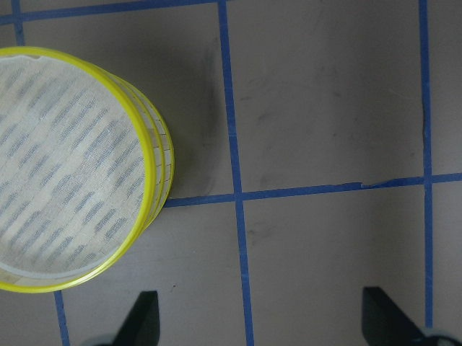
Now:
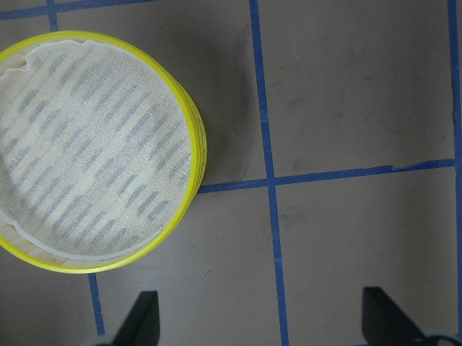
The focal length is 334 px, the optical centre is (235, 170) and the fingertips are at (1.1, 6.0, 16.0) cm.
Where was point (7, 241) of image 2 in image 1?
out of view
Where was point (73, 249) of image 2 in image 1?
[29, 266]
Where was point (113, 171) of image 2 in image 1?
[70, 188]
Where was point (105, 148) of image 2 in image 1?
[63, 165]
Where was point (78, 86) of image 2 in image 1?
[35, 101]
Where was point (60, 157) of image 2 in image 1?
[16, 173]
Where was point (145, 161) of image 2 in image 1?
[103, 178]
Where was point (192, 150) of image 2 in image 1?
[146, 169]
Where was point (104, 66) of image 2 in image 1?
[61, 82]
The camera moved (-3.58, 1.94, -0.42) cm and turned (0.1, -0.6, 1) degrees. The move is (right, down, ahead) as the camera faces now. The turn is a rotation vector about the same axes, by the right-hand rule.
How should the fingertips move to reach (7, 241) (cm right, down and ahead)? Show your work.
In image 1: out of view, so can't triangulate
Estimated depth ≈ 30.7 cm
Right of the camera = (x − centre x) × depth ÷ focal length = (7 − 235) × 30.7 ÷ 334 = -21.0 cm
Down from the camera = (y − centre y) × depth ÷ focal length = (241 − 170) × 30.7 ÷ 334 = 6.5 cm
From the fingertips = (right, down, depth) − fingertips = (-21.0, 6.5, 30.7) − (1.1, 6.0, 16.0) = (-22.1, 0.5, 14.7) cm
Would the fingertips close on that exact spot? no
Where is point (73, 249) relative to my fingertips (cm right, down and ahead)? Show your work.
In image 1: (29, 266)
Lens distortion: small
Corrected for the turn = (29, 266) rotated by (-0.1, 0.6, -1) degrees = (35, 270)
Disparity in x = 35 − 73 = -38 px
Pixels from centre = 35 − 235 = -200 px
Depth = (focal length × move right − pixels from centre × move ahead) ÷ disparity = (334 × (-3.58) − (-200) × (-0.42)) ÷ (-38) = (-1195.72 − 84) ÷ (-38) = -1279.72 ÷ (-38) = 33.7 cm
Right of the camera = (x − centre x) × depth ÷ focal length = (73 − 235) × 33.7 ÷ 334 = -16.3 cm
Down from the camera = (y − centre y) × depth ÷ focal length = (249 − 170) × 33.7 ÷ 334 = 8.0 cm
From the fingertips = (right, down, depth) − fingertips = (-16.3, 8.0, 33.7) − (1.1, 6.0, 16.0) = (-17.4, 2.0, 17.7) cm
Would the fingertips close on that exact spot? no
